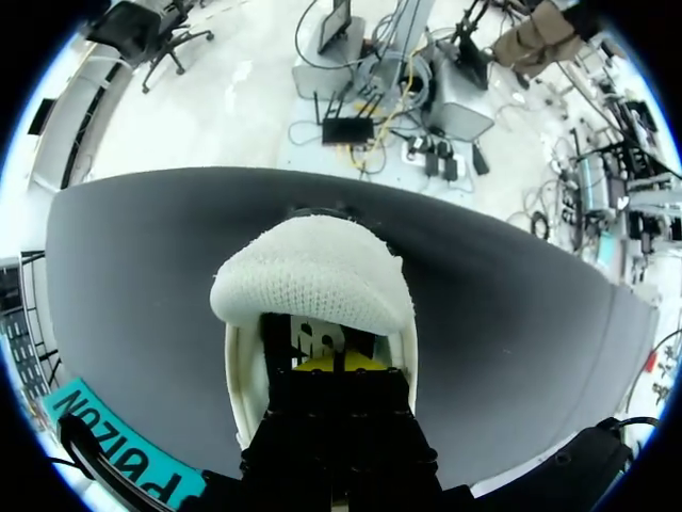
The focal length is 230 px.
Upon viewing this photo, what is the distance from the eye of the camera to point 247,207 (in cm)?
15.1

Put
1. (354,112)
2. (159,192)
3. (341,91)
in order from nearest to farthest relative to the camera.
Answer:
1. (159,192)
2. (341,91)
3. (354,112)

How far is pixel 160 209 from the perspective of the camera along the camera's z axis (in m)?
0.150

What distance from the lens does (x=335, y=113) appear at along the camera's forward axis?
2.469ft

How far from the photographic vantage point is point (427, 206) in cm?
15.3

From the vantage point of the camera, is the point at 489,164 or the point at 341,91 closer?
the point at 341,91

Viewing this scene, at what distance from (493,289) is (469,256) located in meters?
0.039

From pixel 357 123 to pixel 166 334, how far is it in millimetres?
879

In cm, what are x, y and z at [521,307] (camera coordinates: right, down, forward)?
(16.8, 4.3, 15.8)

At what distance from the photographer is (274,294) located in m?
0.065

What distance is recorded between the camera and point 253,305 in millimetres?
69

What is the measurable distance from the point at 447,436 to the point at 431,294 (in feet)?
0.544

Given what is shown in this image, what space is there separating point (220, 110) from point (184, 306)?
1.215m

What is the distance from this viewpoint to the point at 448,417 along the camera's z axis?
16.2 centimetres

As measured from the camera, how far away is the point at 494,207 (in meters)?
0.907

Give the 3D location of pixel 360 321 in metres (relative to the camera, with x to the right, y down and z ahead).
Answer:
(0.006, 0.019, 0.069)

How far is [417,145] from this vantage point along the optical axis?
2.316 feet

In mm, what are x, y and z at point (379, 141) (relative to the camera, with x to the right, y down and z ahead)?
(145, -460, 765)

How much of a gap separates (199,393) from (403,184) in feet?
2.754

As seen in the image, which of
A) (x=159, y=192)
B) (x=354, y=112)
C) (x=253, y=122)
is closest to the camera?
(x=159, y=192)

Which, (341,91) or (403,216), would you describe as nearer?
(403,216)

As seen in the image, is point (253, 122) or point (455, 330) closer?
point (455, 330)

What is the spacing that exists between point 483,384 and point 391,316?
0.180m
